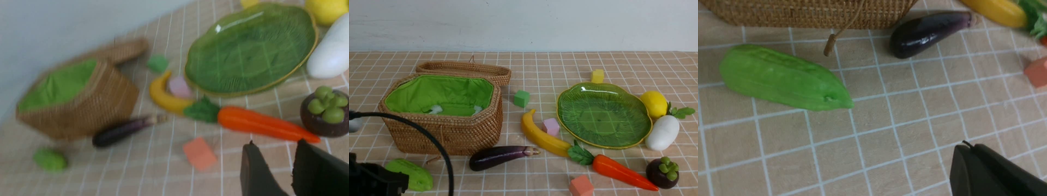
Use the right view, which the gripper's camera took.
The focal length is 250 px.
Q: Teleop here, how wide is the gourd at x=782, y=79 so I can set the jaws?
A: 4.8 cm
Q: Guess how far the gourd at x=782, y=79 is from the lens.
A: 22.7 cm
